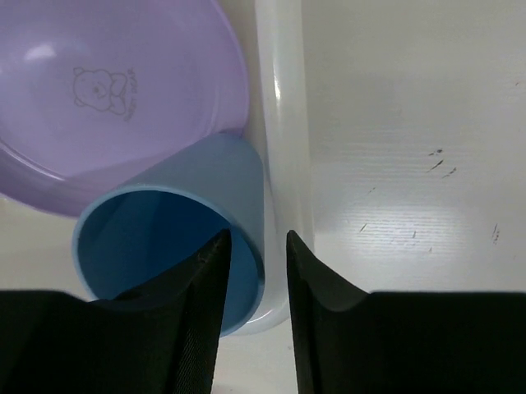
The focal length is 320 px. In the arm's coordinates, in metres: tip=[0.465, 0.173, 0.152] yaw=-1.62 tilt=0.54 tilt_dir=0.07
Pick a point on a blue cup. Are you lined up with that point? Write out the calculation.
Blue cup: at (150, 223)
Going straight down, the gripper lands at: (257, 236)
Offset right in the image ~ -0.063 m
Offset up in the image ~ -0.008 m, after correcting for the viewing angle (in raw pixels, the point is above the landing spot)
Image right, in the arm's axes = (cos(yaw), sin(yaw)) = (cos(-1.62), sin(-1.62)) = (-0.049, -0.999)
Image up, in the arm's axes = (-sin(yaw), cos(yaw)) = (0.999, -0.049)
Move = offset right * image right + offset up * image up = -0.063 * (-0.049, -0.999) + (-0.008) * (0.999, -0.049) = (-0.005, 0.063) m
New position = tip + move = (0.465, 0.173) + (-0.005, 0.063) = (0.460, 0.236) m
Length of the move = sqrt((-0.005)**2 + 0.063**2) = 0.063 m
Lined up (within 0.02 m)? 0.063 >= 0.02, so no
